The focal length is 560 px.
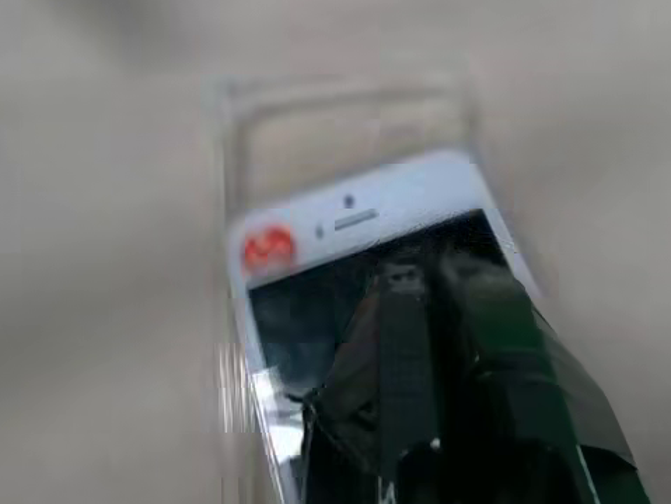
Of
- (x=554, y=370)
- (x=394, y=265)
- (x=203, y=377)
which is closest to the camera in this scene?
(x=554, y=370)

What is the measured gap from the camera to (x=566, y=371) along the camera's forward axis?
2.49 inches

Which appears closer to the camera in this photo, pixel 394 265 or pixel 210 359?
pixel 394 265

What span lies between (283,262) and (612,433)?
68 millimetres

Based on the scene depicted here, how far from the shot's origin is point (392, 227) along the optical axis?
0.111 metres

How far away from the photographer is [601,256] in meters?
0.115

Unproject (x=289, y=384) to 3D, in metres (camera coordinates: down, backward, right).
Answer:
(0.024, -0.103, -0.008)

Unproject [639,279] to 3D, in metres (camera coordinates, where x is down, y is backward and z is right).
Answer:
(0.006, -0.112, 0.064)

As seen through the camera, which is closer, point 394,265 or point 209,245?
point 394,265

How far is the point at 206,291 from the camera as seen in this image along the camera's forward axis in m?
0.121

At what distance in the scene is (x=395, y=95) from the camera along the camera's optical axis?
0.135 metres

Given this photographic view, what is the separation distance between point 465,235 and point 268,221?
4.0 centimetres

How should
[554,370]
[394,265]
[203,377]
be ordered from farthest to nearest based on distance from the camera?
[203,377] > [394,265] > [554,370]

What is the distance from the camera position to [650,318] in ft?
0.357

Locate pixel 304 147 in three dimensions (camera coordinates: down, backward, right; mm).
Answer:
(-25, -132, -7)

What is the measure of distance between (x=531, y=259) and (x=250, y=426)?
0.067 meters

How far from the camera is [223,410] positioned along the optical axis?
4.35 inches

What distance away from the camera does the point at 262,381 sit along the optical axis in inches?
4.09

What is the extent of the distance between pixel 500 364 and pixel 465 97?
88mm

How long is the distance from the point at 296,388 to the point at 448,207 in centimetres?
4.6

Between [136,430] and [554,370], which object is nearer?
[554,370]

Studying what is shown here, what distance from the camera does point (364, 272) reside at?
4.28 inches

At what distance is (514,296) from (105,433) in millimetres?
82
